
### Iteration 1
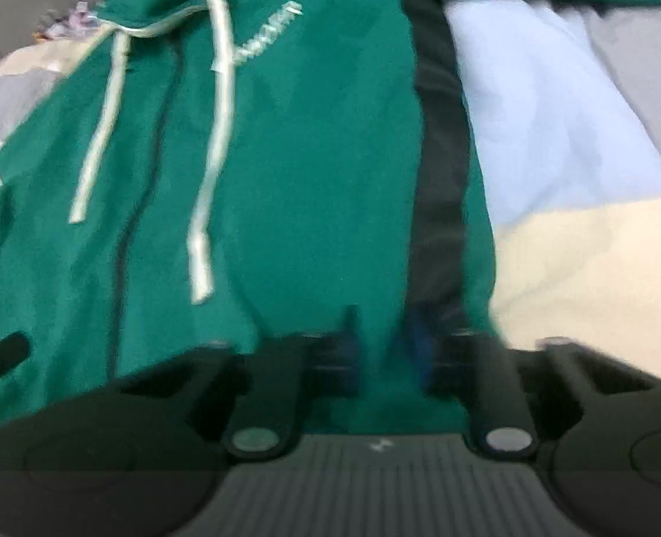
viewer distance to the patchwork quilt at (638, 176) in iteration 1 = 0.161 meters

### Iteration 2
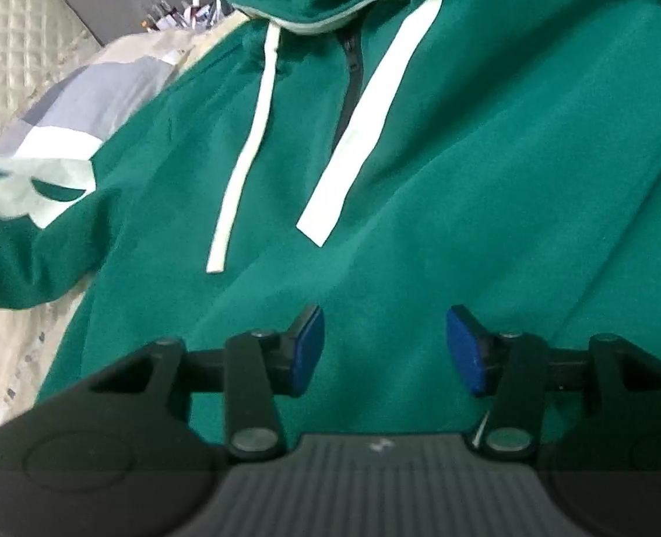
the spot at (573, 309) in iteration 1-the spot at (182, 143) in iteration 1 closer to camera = the spot at (573, 309) in iteration 1
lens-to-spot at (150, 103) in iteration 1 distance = 0.409 meters
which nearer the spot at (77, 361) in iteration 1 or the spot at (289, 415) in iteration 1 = the spot at (289, 415) in iteration 1
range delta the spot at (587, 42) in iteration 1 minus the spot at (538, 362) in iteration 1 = 0.137 meters
